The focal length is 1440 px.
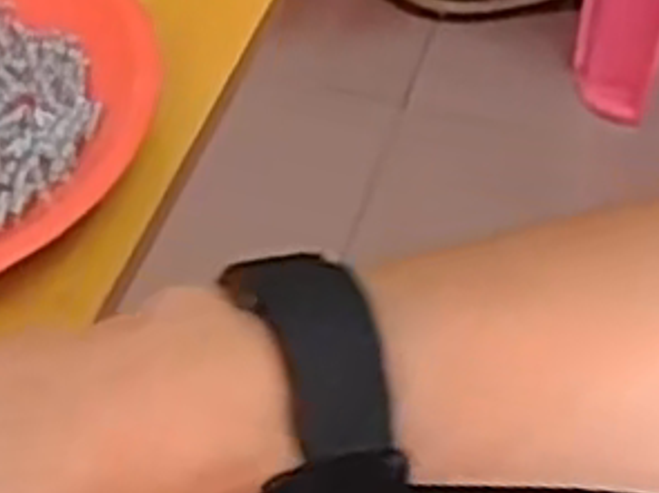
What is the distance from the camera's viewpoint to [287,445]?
29.8 centimetres

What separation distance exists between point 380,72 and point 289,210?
156mm

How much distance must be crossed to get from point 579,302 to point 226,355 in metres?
0.078

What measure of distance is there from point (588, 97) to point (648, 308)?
964 mm

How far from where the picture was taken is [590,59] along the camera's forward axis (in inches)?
49.58

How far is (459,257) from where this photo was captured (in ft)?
1.072

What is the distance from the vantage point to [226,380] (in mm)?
298

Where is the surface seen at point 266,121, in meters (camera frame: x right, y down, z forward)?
(-0.055, -0.110, 1.267)

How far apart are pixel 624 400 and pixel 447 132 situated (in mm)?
900

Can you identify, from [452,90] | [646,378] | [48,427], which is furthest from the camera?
[452,90]

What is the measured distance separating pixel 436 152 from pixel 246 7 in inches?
26.92

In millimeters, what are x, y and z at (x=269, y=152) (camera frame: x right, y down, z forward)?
(-53, -82, 1255)

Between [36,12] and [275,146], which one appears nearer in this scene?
[36,12]

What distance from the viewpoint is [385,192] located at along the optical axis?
3.851ft

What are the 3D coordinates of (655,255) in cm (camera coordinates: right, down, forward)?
(7.0, 0.2, 32.5)

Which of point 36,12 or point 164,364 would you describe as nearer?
point 164,364

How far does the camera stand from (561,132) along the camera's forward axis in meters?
1.238

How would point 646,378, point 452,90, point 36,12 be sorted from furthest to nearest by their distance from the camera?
point 452,90, point 36,12, point 646,378

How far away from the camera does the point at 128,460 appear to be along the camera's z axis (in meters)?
0.290

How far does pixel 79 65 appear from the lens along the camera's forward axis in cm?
49.2

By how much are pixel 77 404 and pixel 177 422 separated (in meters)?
0.021

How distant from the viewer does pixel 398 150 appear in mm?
1203
